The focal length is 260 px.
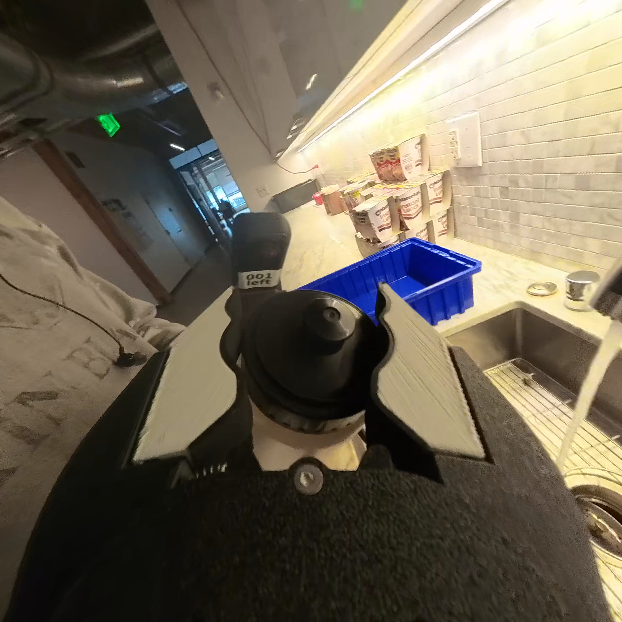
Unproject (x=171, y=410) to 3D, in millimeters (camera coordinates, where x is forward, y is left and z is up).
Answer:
(69, 37, -26)

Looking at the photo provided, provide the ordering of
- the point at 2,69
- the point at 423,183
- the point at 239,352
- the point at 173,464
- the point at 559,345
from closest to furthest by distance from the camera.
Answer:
the point at 173,464 → the point at 239,352 → the point at 559,345 → the point at 423,183 → the point at 2,69

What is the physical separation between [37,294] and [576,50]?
29.03 inches

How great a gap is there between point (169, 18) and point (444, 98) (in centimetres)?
300.9

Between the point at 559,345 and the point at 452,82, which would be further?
the point at 452,82

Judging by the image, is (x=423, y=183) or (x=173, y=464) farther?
(x=423, y=183)

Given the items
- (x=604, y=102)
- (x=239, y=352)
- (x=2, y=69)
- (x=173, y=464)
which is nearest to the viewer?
(x=173, y=464)

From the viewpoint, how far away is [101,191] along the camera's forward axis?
14.870 ft

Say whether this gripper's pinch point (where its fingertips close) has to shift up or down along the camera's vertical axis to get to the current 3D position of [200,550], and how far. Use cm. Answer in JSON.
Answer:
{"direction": "down", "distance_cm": 5.4}

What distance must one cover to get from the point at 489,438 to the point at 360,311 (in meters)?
0.073

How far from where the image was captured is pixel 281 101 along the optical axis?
2594 mm

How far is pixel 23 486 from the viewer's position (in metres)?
0.156

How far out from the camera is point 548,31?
40.4cm

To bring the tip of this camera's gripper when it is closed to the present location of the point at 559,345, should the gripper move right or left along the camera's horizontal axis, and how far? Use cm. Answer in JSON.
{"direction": "right", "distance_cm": 46.5}

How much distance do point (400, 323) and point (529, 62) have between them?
64.8 cm

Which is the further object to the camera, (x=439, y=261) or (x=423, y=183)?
(x=423, y=183)

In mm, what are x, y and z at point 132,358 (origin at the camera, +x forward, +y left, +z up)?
(252, 173, -46)

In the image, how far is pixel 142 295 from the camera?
15.538 feet

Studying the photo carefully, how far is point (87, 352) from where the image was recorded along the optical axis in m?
0.221

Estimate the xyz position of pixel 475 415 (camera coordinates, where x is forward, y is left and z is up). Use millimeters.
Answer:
(68, -43, -27)

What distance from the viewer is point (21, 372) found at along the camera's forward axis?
0.179 meters

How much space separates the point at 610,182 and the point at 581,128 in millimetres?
98

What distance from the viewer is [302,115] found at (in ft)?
2.275

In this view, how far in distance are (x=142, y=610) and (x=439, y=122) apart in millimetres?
947

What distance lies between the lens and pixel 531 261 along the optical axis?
612mm

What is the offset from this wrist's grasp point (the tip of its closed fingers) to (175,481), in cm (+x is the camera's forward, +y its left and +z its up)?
(-9.8, 2.9, -5.0)

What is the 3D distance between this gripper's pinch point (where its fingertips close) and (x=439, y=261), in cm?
57.4
